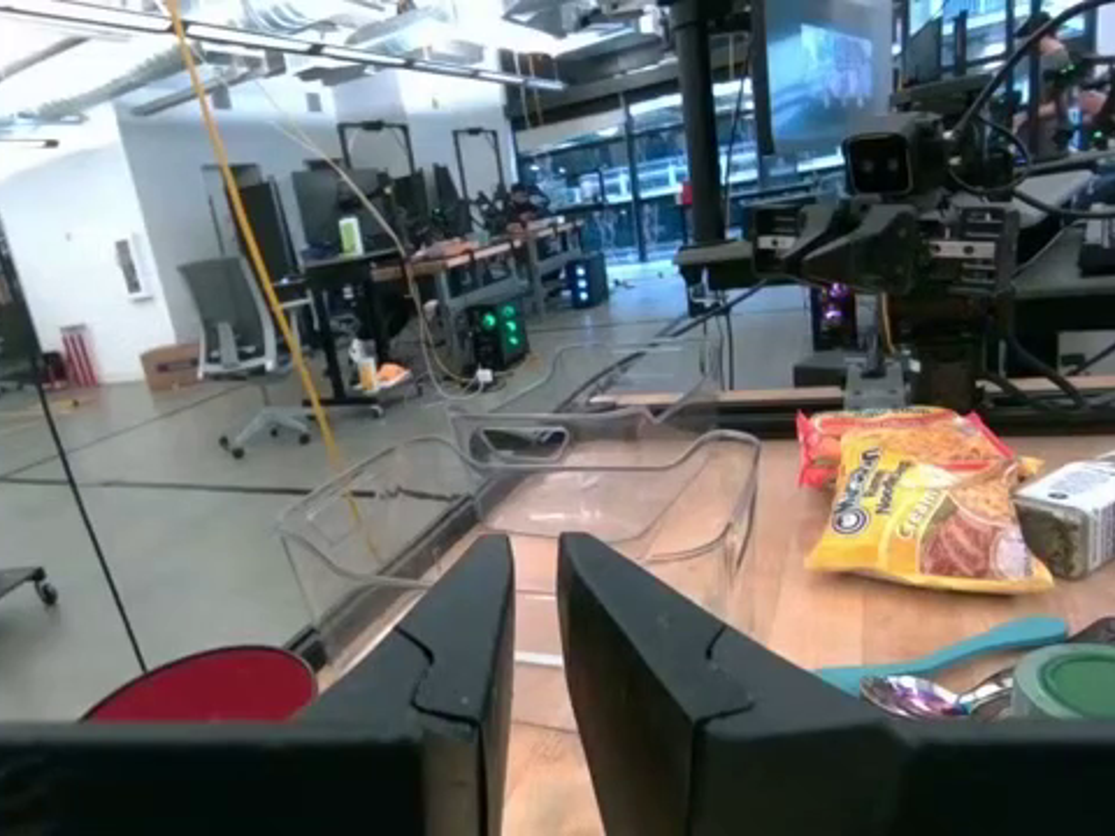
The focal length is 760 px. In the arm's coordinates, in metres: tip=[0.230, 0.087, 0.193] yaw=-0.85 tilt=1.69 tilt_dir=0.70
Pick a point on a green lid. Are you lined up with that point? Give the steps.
Green lid: at (1078, 681)
Going straight down, the gripper lands: below the image
Error right in the image ≈ 0.141 m
Error up in the image ≈ 0.076 m
Image right, in the arm's axes = (cos(yaw), sin(yaw)) = (cos(-0.85), sin(-0.85)) = (0.660, -0.751)
Image up, in the arm's axes = (-sin(yaw), cos(yaw)) = (0.751, 0.660)
Move = error right * image right + error up * image up = 0.141 * (0.660, -0.751) + 0.076 * (0.751, 0.660) = (0.150, -0.056) m
New position = tip + move = (0.230, 0.087) + (0.150, -0.056) = (0.380, 0.031) m
Distance to move = sqrt(0.150^2 + (-0.056)^2) = 0.160 m
Lined up (within 0.02 m)? 0.160 >= 0.02, so no
